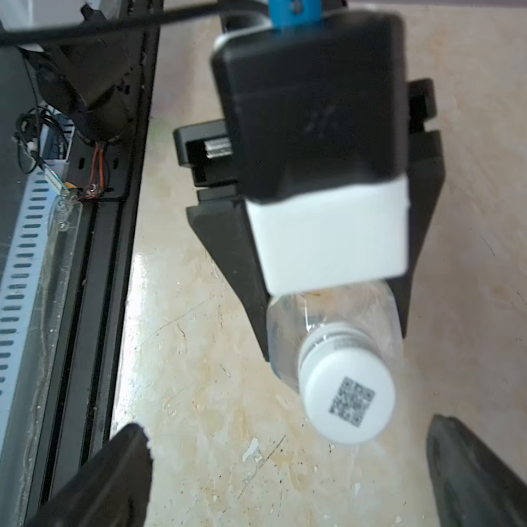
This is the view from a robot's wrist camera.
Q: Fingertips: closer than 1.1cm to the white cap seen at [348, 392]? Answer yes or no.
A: No.
